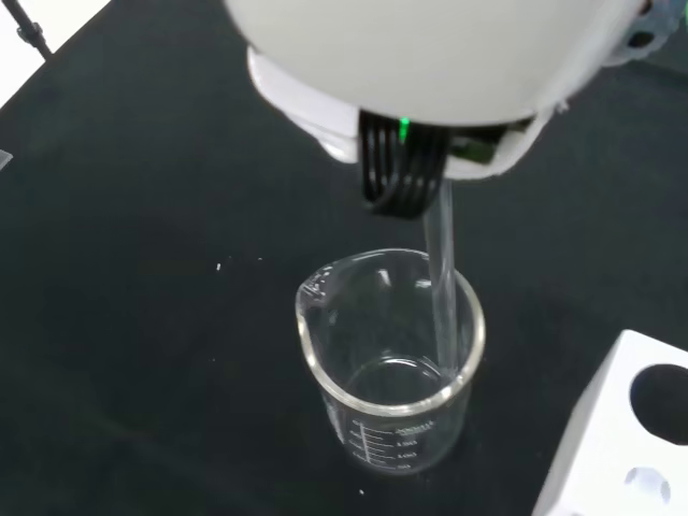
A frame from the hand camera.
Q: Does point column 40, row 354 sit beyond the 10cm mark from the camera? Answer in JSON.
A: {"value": true}
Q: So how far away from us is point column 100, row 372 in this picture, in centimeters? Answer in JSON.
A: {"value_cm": 35.1}
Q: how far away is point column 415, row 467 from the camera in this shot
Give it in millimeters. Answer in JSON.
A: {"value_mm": 296}
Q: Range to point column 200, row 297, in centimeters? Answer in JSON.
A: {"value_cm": 37.0}
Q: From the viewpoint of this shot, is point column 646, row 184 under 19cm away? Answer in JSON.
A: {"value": false}
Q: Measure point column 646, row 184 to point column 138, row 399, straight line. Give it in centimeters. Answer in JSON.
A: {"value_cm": 30.6}
